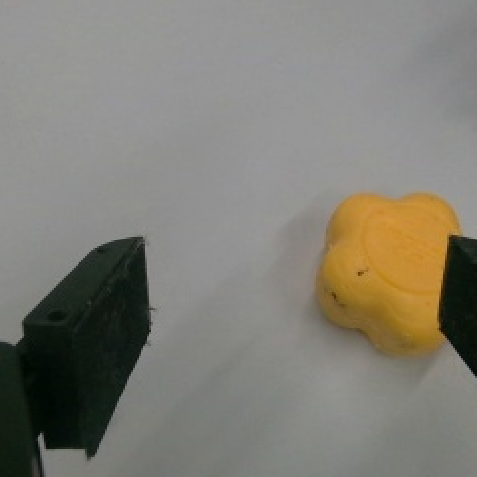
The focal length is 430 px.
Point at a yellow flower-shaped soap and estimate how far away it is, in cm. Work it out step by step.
Location: (380, 273)
Endpoints: (375, 345), (396, 199)
Size in pixels = sqrt((396 - 375)^2 + (345 - 199)^2) = 148 px
Real size ≈ 5.6 cm
Depth = focal length * real size / size in pixels = 430 * 5.6 / 148 = 16.3 cm
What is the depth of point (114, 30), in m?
0.270
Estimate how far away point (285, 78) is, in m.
0.255
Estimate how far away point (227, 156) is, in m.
0.221
